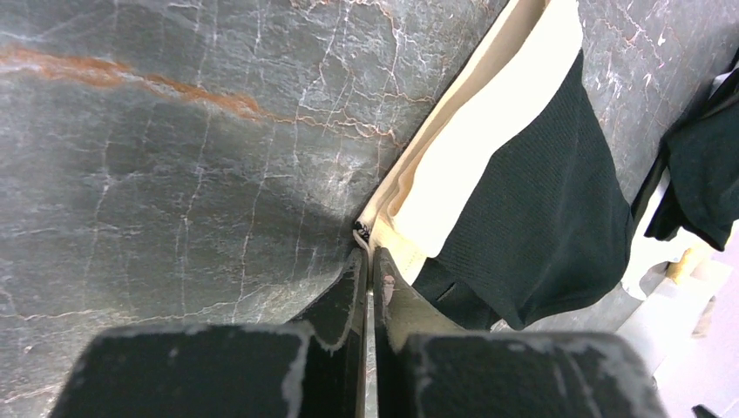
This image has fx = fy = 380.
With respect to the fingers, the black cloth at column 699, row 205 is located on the right.
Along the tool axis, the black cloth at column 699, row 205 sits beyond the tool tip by 13.6cm.
